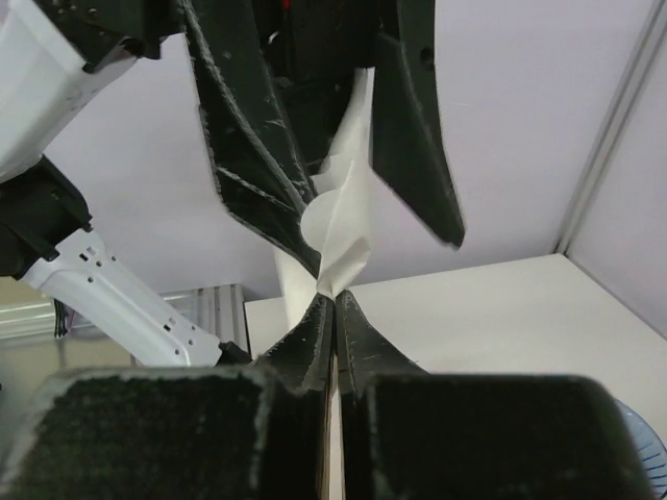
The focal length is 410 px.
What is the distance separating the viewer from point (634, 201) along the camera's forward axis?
0.76 metres

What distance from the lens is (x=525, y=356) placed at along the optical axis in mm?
663

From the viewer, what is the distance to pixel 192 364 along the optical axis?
42.3cm

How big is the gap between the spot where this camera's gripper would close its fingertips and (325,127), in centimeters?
9.1

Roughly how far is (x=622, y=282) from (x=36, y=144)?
94.9 centimetres

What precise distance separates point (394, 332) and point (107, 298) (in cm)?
45.0

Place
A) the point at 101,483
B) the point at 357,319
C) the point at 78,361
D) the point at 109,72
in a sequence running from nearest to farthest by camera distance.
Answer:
1. the point at 101,483
2. the point at 357,319
3. the point at 109,72
4. the point at 78,361

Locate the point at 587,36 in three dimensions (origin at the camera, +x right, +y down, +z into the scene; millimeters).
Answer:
(416, -360, 672)

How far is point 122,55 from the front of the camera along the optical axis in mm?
248

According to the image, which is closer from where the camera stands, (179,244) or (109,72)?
(109,72)

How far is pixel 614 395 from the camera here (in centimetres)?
60.5

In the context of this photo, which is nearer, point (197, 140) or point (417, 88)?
point (417, 88)

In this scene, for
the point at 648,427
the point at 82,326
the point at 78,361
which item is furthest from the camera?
the point at 82,326

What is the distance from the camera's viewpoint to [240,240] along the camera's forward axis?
0.73 metres

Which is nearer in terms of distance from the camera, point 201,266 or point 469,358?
point 469,358

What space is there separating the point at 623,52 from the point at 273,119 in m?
0.82

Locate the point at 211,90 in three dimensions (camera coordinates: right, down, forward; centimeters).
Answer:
(-4.9, -6.3, 15.6)

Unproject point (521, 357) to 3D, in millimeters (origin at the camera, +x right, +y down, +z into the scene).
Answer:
(299, 172, 660)

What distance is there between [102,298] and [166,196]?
11.79 inches

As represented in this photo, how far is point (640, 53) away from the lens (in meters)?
0.70

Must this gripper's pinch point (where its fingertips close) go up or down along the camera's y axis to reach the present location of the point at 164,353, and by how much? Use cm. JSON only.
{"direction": "down", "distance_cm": 8.7}

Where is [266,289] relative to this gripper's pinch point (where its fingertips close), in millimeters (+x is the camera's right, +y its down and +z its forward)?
(-141, 55, 659)

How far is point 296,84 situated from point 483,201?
0.71 metres

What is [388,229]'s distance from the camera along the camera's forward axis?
2.607 ft

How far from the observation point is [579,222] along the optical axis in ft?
2.90

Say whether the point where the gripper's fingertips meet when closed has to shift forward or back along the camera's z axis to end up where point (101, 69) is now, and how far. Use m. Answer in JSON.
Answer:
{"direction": "forward", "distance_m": 0.102}

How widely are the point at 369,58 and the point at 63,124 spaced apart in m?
0.25
